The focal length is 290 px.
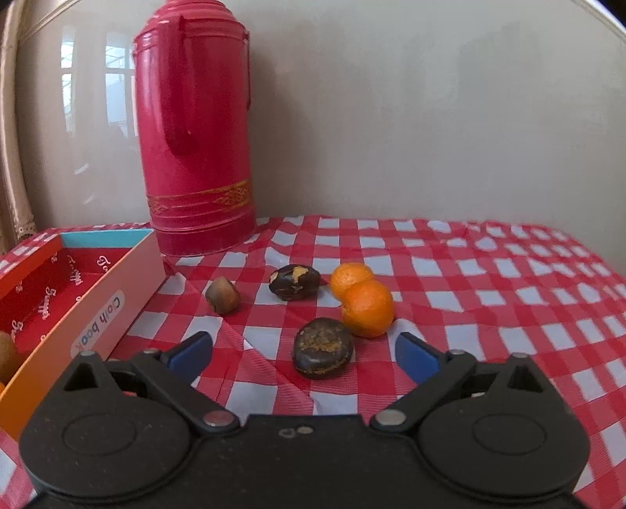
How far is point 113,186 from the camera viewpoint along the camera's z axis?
45.9cm

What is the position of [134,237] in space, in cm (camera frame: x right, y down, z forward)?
(-18.0, -3.0, 26.9)

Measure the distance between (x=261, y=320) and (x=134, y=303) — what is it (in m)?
0.117

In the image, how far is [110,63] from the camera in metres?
0.345

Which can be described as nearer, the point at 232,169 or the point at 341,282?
the point at 341,282

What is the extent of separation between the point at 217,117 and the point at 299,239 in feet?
0.580

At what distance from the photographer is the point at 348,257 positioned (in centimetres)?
32.1

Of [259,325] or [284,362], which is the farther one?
[259,325]

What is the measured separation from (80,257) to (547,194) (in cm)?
75.1

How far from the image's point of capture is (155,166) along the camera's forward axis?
0.946ft

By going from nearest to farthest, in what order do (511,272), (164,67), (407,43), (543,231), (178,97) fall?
(164,67)
(178,97)
(511,272)
(407,43)
(543,231)

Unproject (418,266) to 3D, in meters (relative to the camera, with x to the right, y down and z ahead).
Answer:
(0.124, 0.000, 0.301)

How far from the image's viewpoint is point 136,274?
23.2cm

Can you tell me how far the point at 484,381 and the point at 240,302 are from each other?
0.705 feet

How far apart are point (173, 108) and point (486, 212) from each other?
48.2 centimetres

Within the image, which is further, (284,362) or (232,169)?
(232,169)

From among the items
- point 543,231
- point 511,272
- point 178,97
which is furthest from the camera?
point 543,231

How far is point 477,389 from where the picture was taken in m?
0.075

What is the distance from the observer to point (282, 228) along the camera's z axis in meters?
0.389

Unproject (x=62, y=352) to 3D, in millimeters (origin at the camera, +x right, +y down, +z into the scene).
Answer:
(-158, 56, 134)

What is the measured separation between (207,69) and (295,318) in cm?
26.8

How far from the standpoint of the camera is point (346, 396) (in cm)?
16.7

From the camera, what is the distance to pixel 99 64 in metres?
0.343
